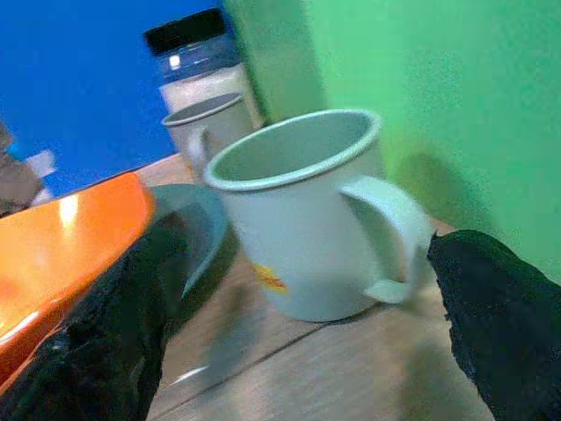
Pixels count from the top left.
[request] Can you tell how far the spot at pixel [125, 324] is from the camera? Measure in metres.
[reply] 0.068
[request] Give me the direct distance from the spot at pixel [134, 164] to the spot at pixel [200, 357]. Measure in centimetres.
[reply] 42.6
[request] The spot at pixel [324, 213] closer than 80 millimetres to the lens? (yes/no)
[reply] No.
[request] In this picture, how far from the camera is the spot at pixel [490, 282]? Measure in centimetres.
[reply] 7.3
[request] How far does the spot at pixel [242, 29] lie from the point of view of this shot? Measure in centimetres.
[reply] 40.6
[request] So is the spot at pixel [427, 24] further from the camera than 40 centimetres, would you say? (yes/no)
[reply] No.
